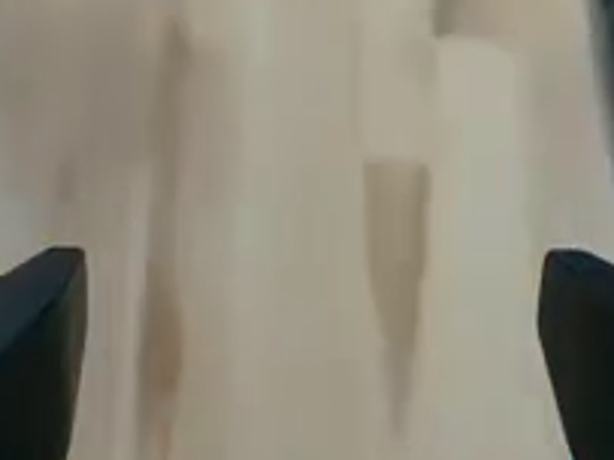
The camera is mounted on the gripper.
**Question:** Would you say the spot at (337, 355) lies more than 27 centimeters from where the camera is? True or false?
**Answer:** true

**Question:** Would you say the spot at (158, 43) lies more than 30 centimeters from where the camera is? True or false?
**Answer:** true

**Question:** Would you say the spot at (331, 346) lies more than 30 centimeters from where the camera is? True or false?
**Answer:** true

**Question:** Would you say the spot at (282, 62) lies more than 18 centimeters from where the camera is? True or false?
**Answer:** true

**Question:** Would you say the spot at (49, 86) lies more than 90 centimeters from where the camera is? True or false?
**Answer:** false

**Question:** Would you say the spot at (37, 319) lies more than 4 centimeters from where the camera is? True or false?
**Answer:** true

